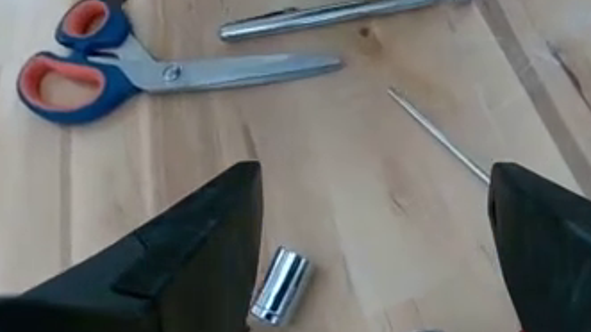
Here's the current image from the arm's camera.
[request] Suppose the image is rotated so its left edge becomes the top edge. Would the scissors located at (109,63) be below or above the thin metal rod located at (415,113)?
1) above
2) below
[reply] 1
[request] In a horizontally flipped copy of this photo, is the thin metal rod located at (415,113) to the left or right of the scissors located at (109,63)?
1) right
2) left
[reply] 2
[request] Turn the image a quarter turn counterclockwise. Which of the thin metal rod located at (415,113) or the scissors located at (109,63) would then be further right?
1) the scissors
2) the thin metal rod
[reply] 2
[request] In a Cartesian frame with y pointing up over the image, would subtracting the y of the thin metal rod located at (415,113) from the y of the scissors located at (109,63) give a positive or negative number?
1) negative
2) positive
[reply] 2
